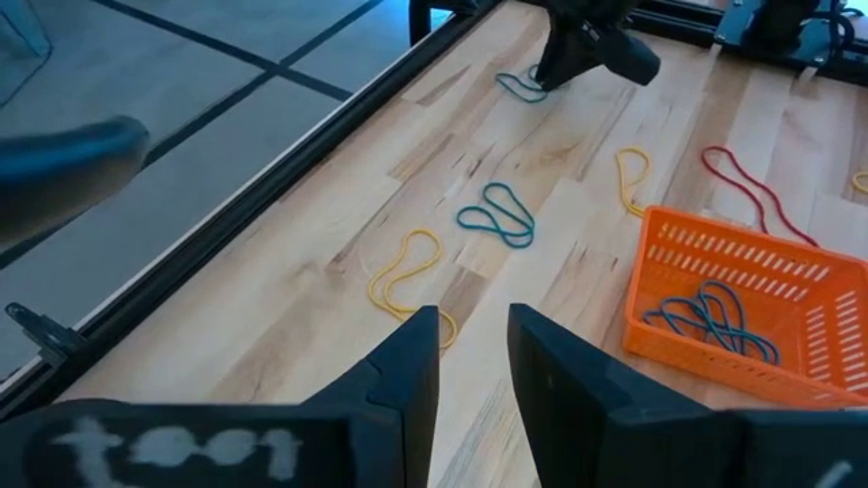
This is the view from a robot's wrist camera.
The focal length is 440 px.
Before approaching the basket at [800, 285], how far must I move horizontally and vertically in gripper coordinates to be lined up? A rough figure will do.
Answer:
Go 27cm right and 9cm down.
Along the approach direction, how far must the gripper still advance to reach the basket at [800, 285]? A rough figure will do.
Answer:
Roughly 21cm.
